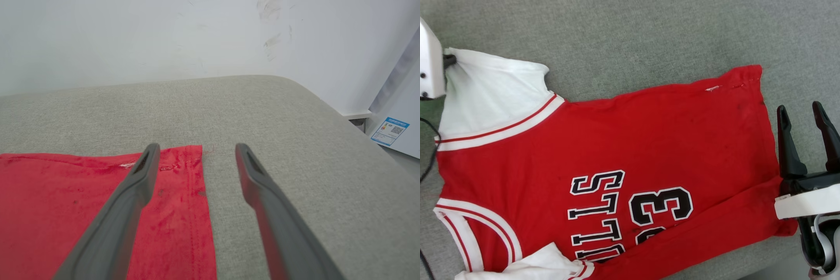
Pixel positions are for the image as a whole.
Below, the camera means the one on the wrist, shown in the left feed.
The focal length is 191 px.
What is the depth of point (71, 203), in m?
0.170
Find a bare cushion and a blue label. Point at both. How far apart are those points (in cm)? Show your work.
Bare cushion: at (297, 116), depth ~ 28.5 cm
Blue label: at (390, 131), depth ~ 67.8 cm
Difference in the image plane ~ 57.0 cm
Depth difference = 67.8 - 28.5 = 39.3 cm
Total distance = sqrt(difference in the image plane**2 + depth difference**2) = sqrt(57.0**2 + 39.3**2) = 69.2 cm
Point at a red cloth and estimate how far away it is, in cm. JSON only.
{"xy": [44, 202], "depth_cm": 17.1}
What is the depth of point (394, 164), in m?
0.221
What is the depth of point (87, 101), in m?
0.318
